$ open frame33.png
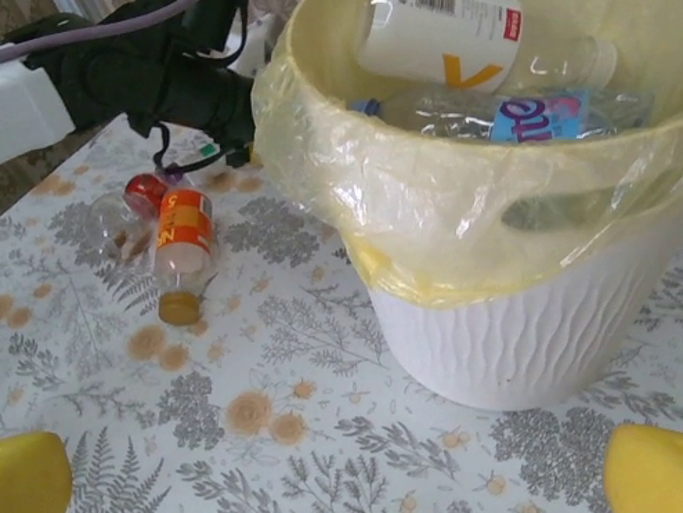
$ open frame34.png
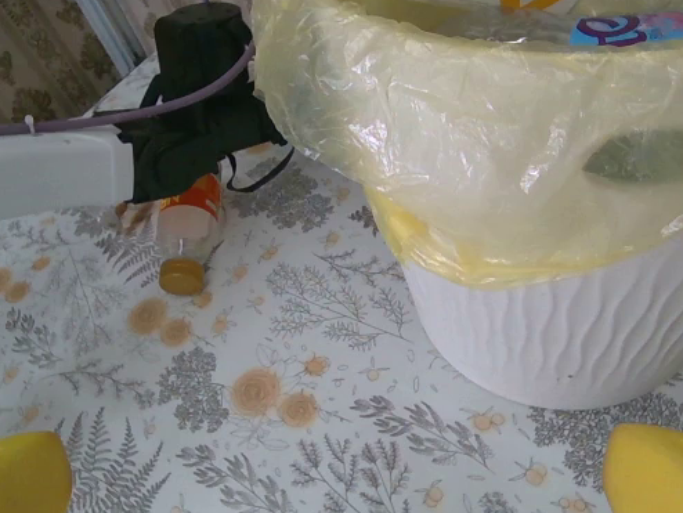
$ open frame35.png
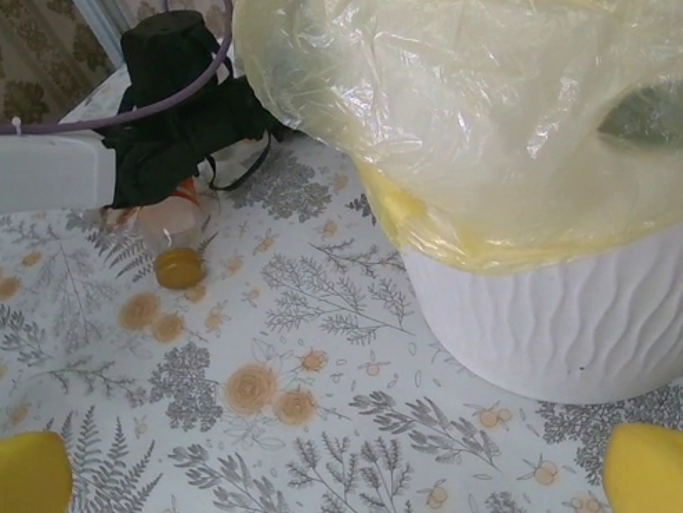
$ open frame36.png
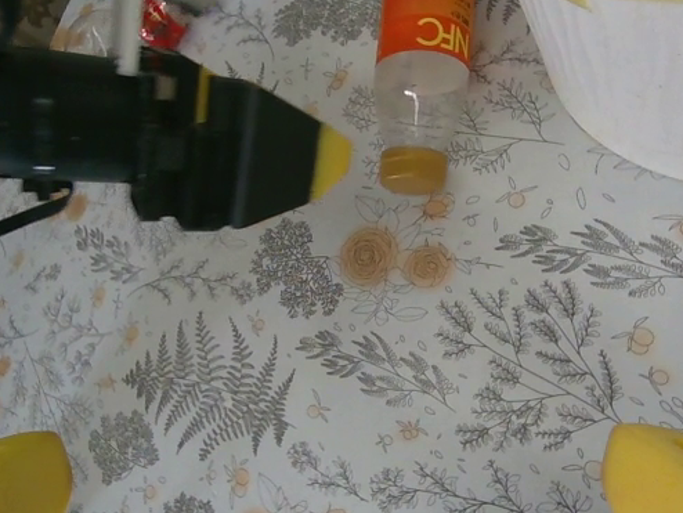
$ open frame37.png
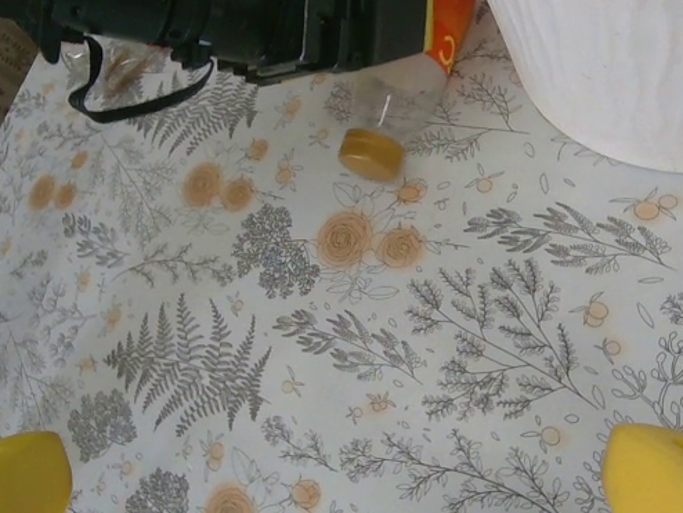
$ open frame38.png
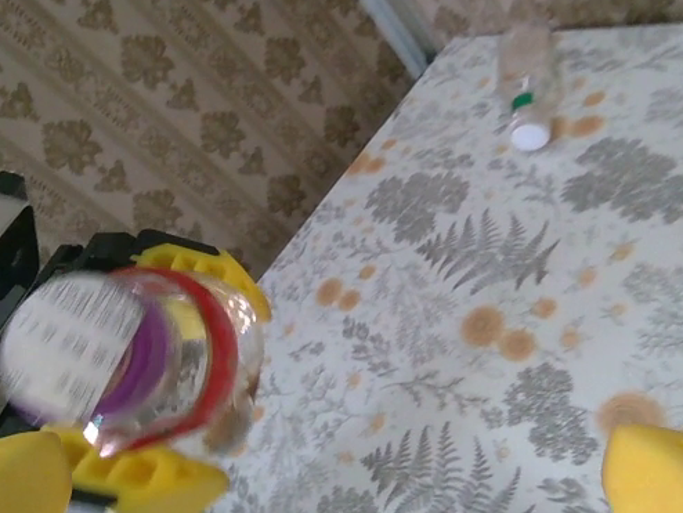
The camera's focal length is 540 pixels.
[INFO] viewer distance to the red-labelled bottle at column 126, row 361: 12.9 centimetres
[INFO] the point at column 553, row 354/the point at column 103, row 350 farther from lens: the point at column 553, row 354
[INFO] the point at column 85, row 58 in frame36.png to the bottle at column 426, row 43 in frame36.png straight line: 18.5 centimetres
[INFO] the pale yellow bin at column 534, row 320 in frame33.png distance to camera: 32.5 centimetres
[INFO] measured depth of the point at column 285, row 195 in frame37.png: 40.1 centimetres
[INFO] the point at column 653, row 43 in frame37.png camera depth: 19.4 centimetres
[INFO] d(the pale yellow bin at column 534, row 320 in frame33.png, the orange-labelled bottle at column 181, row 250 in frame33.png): 37.4 centimetres
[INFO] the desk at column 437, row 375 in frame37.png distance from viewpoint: 31.2 centimetres
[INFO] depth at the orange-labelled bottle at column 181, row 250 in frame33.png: 56.5 centimetres
